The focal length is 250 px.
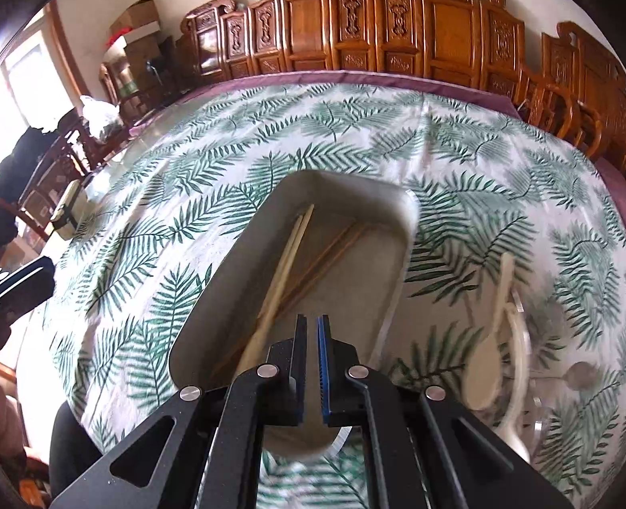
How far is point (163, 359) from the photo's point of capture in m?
0.19

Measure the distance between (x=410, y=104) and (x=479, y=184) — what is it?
0.26 metres

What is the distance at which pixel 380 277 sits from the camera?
20.5 centimetres

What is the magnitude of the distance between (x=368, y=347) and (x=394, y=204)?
12.0 cm

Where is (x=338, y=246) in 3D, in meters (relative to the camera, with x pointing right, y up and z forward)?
(0.024, 0.007, 0.227)

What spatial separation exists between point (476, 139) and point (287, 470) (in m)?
0.49

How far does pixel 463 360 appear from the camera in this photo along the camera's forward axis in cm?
15.3

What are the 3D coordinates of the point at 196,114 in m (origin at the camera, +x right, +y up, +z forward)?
(-0.323, 0.395, 0.555)

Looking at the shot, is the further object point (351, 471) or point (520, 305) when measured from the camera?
point (520, 305)

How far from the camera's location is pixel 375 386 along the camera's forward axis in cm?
7.0

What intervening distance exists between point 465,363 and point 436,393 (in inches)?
4.88

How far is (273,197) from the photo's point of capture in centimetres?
20.7

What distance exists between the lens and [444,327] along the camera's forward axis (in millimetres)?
172

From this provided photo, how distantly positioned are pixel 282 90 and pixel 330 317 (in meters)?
0.58

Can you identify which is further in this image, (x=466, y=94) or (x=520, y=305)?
(x=466, y=94)

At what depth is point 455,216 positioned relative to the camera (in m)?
0.23

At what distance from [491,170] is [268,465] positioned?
0.42 meters

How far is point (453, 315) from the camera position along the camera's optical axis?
0.577 ft

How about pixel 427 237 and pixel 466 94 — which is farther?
pixel 466 94

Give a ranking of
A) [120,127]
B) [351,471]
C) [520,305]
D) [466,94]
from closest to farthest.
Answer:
[351,471], [520,305], [466,94], [120,127]

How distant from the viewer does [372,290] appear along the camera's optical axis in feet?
0.66

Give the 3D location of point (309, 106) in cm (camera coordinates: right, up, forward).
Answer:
(-0.7, 30.0, 43.5)

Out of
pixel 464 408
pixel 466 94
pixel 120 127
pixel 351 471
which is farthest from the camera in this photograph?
pixel 120 127
